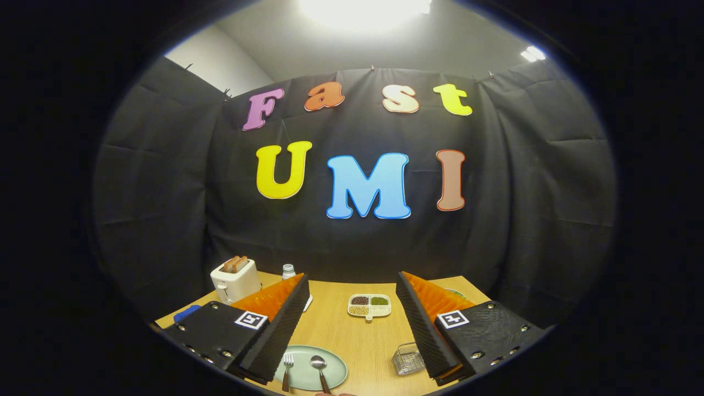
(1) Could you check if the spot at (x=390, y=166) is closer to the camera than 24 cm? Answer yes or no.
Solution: No.
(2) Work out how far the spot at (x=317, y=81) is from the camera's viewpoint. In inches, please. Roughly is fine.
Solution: 21 in.
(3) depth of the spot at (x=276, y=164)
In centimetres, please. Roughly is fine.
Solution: 56 cm.
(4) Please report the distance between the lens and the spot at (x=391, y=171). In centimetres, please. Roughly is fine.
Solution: 51 cm.
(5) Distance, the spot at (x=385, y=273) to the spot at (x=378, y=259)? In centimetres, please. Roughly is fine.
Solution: 6 cm.
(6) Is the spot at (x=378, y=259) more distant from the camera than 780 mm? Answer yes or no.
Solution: No.
